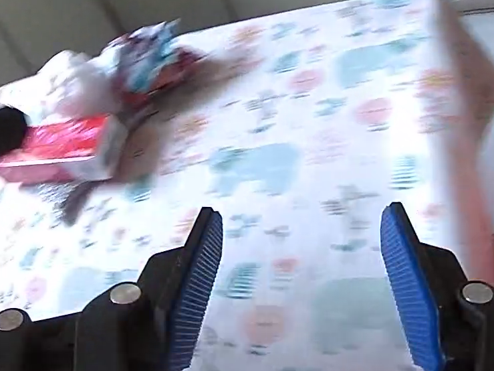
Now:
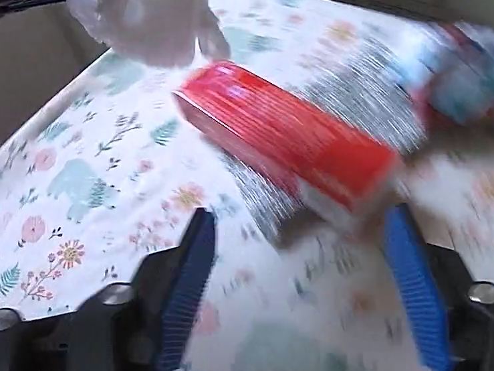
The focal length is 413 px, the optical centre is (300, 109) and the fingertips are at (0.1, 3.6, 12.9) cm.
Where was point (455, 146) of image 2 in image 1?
[163, 110]
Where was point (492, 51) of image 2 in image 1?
[152, 34]
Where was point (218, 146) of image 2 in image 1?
[27, 185]
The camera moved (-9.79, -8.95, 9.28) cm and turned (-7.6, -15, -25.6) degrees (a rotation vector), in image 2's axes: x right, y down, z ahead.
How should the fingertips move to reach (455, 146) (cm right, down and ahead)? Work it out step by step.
In image 1: (163, 110)
Lens distortion: too large to triangulate
Estimated depth ≈ 23.1 cm
Right of the camera ≈ 9.1 cm
Down from the camera ≈ 2.2 cm
Offset = (right, down, depth) - fingertips = (9.1, 2.2, 23.1) - (0.1, 3.6, 12.9) = (9.0, -1.4, 10.2) cm
Would closing now pinch that exact spot? no
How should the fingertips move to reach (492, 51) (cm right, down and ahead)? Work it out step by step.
In image 1: (152, 34)
Lens distortion: too large to triangulate
Estimated depth ≈ 21.2 cm
Right of the camera ≈ 10.7 cm
Down from the camera ≈ -3.2 cm
Offset = (right, down, depth) - fingertips = (10.7, -3.2, 21.2) - (0.1, 3.6, 12.9) = (10.6, -6.8, 8.3) cm
Would closing now pinch that exact spot? no
